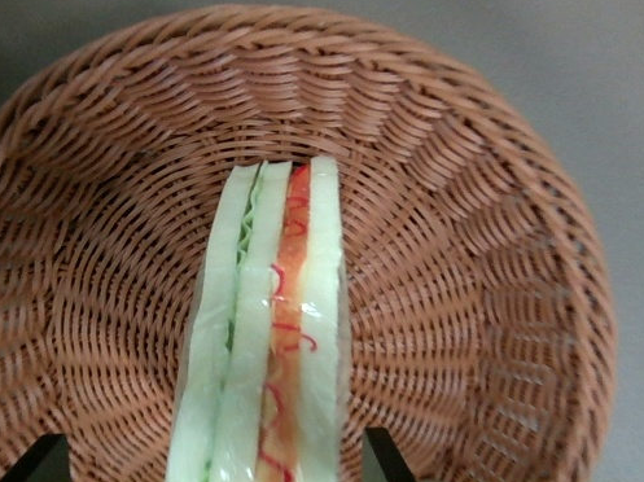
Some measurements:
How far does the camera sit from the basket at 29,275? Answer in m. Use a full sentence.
The z-distance from the camera to the basket at 29,275 is 0.226 metres.
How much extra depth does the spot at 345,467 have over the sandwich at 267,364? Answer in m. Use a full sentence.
The extra depth of the spot at 345,467 over the sandwich at 267,364 is 0.098 metres.
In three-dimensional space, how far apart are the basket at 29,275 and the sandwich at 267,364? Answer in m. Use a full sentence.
The direct distance between the basket at 29,275 and the sandwich at 267,364 works out to 0.141 metres.
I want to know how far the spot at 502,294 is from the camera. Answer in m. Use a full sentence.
The distance from the camera to the spot at 502,294 is 0.238 metres.
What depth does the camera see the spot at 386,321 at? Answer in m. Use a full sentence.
From the lens, the spot at 386,321 is about 0.246 metres away.
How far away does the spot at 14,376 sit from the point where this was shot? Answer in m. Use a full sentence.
The distance from the camera to the spot at 14,376 is 0.228 metres.
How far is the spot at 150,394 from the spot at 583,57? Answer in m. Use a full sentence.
The spot at 150,394 and the spot at 583,57 sit about 0.265 metres from each other.
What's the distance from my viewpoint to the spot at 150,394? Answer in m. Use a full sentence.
The z-distance from the camera to the spot at 150,394 is 0.245 metres.
